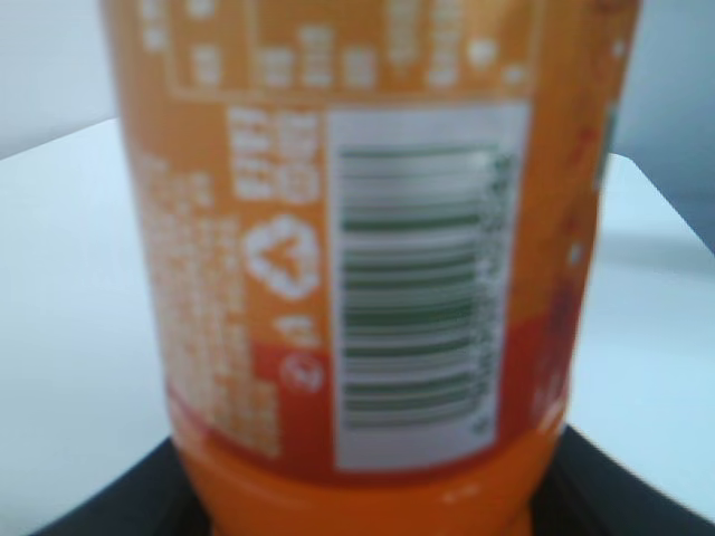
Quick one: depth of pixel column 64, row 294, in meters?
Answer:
0.288 m
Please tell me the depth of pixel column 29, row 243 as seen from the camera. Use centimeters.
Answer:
32.6 cm
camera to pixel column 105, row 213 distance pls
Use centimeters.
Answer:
37.1 cm
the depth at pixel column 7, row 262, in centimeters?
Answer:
30.7 cm
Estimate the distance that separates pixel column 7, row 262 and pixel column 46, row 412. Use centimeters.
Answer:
12.7 cm
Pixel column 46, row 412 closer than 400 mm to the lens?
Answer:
Yep
